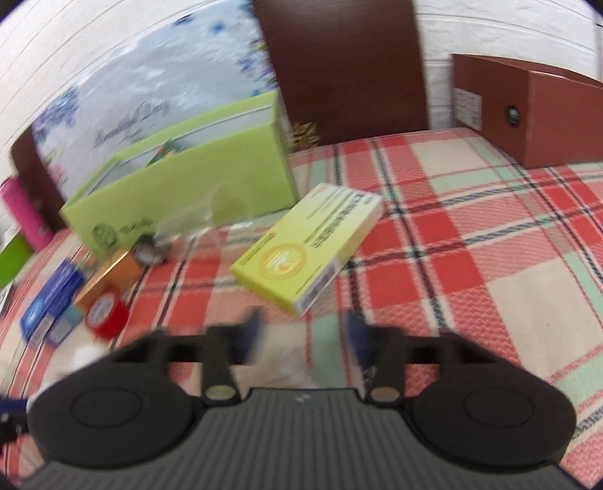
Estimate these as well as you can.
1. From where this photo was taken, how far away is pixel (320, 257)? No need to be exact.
191 millimetres, roughly.
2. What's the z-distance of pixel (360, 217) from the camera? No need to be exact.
About 211 millimetres from the camera.
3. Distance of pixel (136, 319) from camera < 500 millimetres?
Yes.
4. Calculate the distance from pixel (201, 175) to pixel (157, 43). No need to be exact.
Roughly 248 millimetres in a straight line.
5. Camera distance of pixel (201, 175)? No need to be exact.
I'd estimate 237 millimetres.
